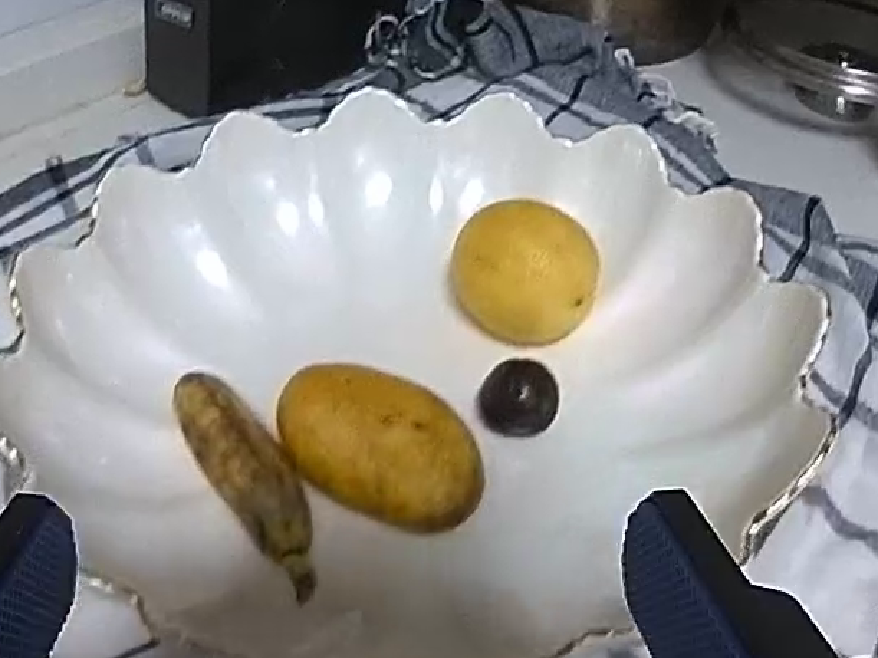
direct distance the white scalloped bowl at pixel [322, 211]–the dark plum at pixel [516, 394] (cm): 13.6
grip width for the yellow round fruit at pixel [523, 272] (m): 0.059
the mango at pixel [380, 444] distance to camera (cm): 27.8
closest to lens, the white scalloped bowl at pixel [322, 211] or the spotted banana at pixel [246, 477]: spotted banana
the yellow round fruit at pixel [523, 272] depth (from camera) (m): 0.329
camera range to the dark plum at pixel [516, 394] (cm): 30.8
